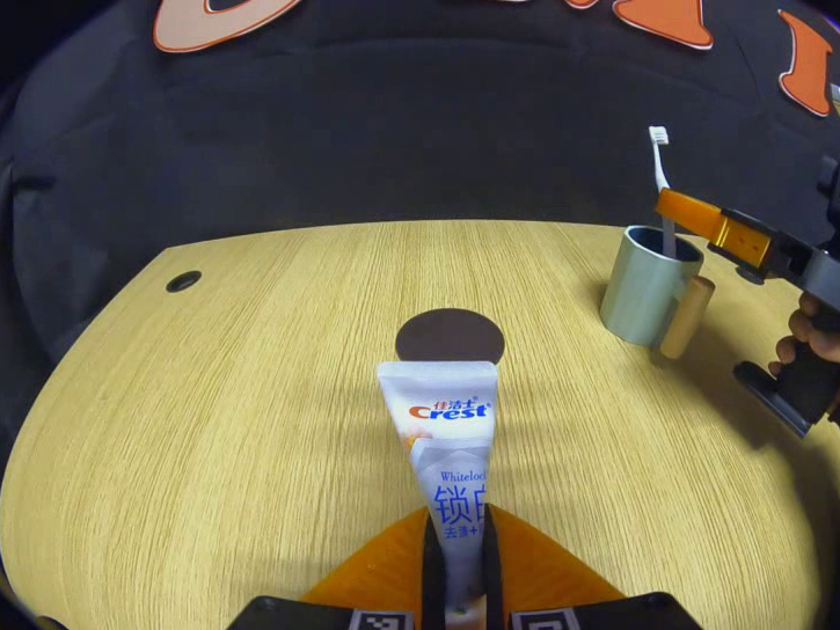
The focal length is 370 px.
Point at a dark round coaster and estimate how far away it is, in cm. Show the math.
Location: (450, 336)
Opposite edges: (396, 333), (503, 336)
Span in pixels = sqrt((503 - 396)^2 + (336 - 333)^2) = 107 px
Physical span ≈ 10.4 cm
Distance = focal length * physical span / span in pixels = 370 * 10.4 / 107 = 36.0 cm
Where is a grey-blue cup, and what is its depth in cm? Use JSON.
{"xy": [649, 285], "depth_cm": 30.7}
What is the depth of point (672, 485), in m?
0.233
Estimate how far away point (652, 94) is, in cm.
38.1
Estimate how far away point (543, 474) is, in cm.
24.6
